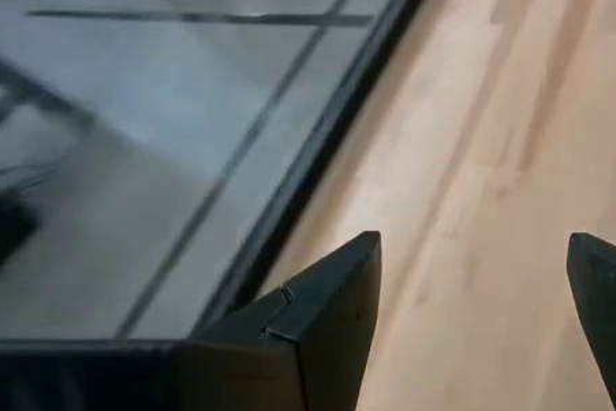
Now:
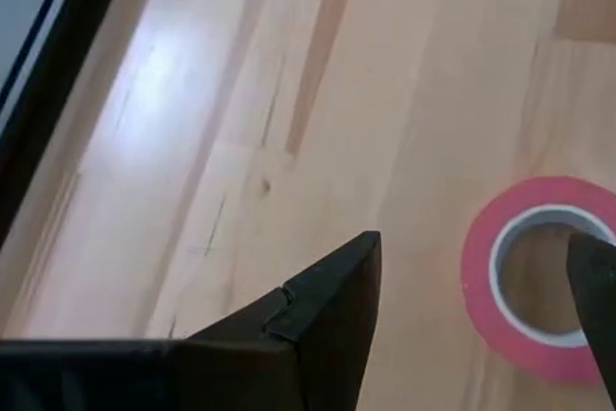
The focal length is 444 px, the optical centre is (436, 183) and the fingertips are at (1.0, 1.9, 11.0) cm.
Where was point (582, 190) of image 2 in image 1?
out of view
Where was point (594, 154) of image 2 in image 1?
out of view
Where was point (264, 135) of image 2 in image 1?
[501, 159]
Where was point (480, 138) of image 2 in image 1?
out of view
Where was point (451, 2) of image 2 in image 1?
out of view
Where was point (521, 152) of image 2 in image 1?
out of view
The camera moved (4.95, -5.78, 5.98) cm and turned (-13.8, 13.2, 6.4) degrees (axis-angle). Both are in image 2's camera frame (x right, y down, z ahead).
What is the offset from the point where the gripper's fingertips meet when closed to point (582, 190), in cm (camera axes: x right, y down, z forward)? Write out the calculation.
In image 1: out of view, so can't triangulate
Depth by eye ≈ 14.5 cm
Right of the camera = (x - centre x) × depth / focal length = (582 - 436) × 14.5 / 444 = 4.8 cm
Down from the camera = (y - centre y) × depth / focal length = (190 - 183) × 14.5 / 444 = 0.2 cm
From the fingertips = (right, down, depth) - fingertips = (4.8, 0.2, 14.5) - (1.0, 1.9, 11.0) = (3.8, -1.7, 3.5) cm
Between the fingers? no
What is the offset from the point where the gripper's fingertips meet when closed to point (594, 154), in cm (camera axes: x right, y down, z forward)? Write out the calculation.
In image 1: out of view, so can't triangulate
Depth by eye ≈ 16.4 cm
Right of the camera = (x - centre x) × depth / focal length = (594 - 436) × 16.4 / 444 = 5.8 cm
Down from the camera = (y - centre y) × depth / focal length = (154 - 183) × 16.4 / 444 = -1.1 cm
From the fingertips = (right, down, depth) - fingertips = (5.8, -1.1, 16.4) - (1.0, 1.9, 11.0) = (4.8, -3.0, 5.4) cm
Between the fingers? no
